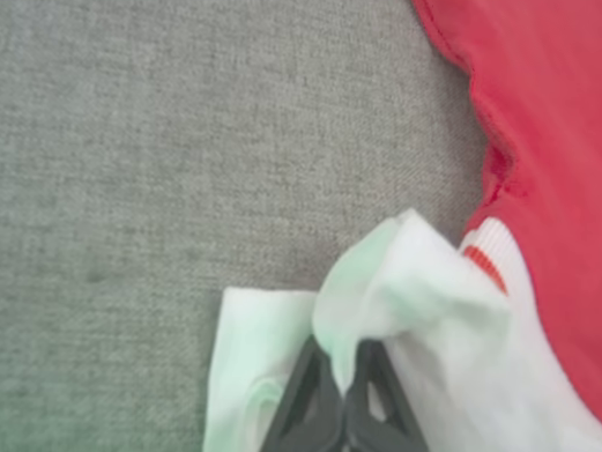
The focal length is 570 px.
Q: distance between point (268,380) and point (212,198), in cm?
Approx. 3.9 centimeters
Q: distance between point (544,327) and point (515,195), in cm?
Approx. 3.3 centimeters
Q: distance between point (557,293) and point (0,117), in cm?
Approx. 11.9 centimeters
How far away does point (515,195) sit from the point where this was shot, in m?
Approx. 0.133 meters
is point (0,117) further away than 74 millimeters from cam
Yep
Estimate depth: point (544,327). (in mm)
Approx. 120 millimeters
